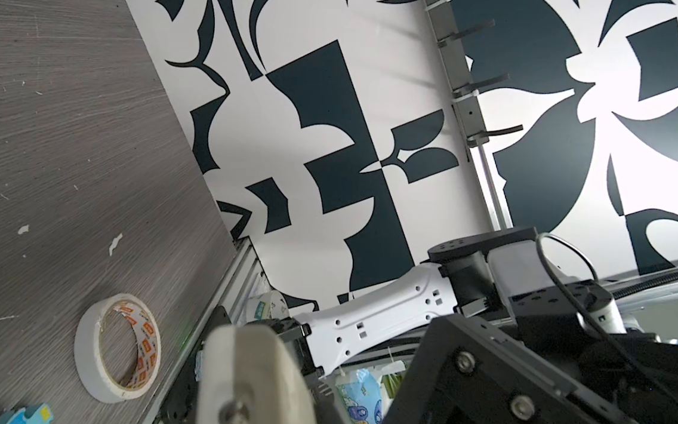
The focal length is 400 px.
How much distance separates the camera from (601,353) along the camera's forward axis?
251 millimetres

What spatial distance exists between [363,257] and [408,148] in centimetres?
20.7

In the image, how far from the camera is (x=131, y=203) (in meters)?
0.455

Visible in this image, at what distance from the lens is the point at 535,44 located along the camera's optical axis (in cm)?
66.3

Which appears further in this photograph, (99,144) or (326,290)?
(326,290)

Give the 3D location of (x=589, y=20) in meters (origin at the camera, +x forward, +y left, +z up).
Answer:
(0.654, -0.349, 0.261)

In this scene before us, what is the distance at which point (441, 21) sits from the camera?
63.1cm

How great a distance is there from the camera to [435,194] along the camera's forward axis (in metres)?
0.742

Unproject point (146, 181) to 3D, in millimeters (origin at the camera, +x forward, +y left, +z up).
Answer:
(500, 260, 39)

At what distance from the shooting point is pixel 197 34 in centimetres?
65.6

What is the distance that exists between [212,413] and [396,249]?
724mm

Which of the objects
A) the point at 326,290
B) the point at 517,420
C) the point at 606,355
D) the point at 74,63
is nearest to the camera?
the point at 517,420

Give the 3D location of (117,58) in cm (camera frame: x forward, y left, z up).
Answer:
(51.3, 31.4, 20.5)

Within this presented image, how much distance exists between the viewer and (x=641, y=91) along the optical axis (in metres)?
0.685

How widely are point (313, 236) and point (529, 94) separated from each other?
0.409 metres

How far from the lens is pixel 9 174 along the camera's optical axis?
0.300 m

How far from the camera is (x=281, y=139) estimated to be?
715 millimetres

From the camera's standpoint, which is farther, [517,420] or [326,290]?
[326,290]

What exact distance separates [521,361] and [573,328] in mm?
118

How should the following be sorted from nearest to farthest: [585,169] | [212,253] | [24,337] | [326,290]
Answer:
[24,337]
[212,253]
[585,169]
[326,290]

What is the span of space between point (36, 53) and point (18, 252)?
0.211 meters

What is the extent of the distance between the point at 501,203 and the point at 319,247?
0.313m

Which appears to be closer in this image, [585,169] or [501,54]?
[501,54]
